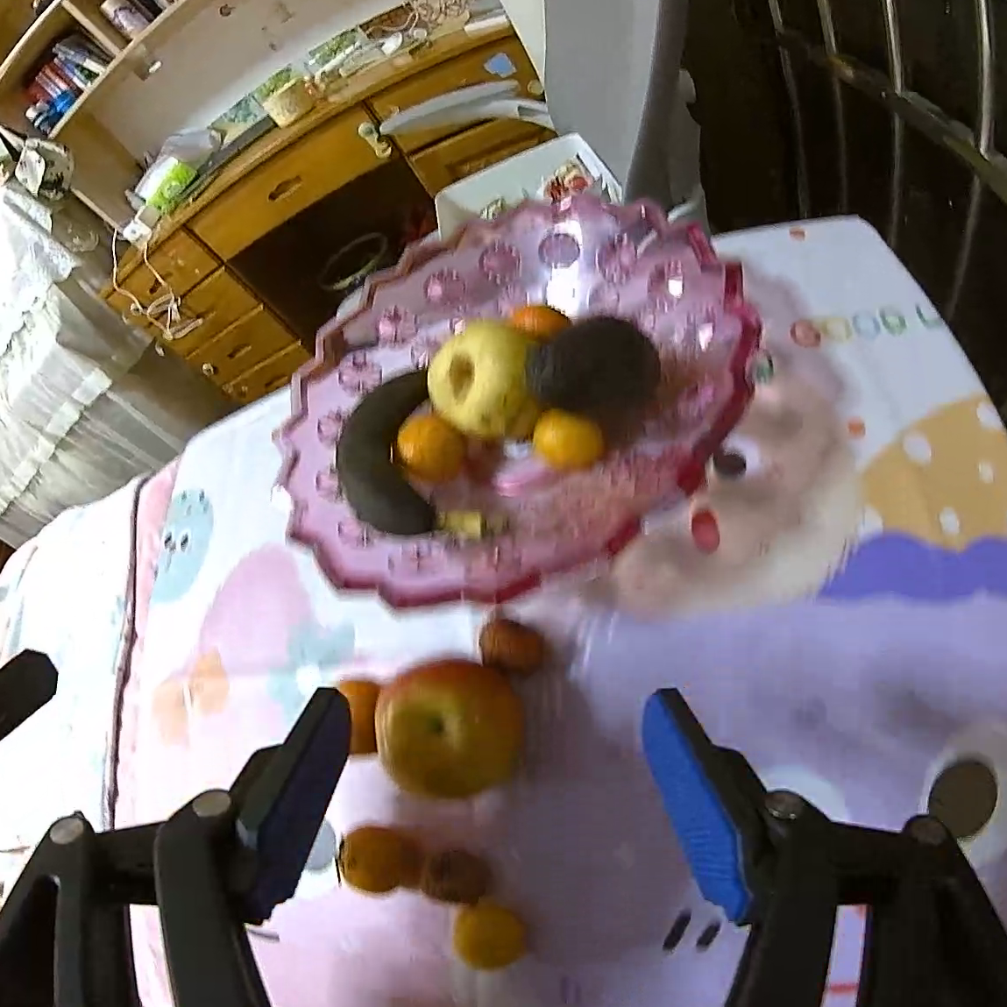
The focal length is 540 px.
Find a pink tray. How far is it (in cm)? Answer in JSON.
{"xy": [579, 254], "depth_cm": 29.9}
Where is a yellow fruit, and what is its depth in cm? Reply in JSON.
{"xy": [564, 440], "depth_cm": 26.8}
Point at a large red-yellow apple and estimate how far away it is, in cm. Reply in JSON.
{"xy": [448, 717], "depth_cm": 21.2}
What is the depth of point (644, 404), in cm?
26.1
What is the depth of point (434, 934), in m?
0.226
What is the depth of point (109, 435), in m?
1.297
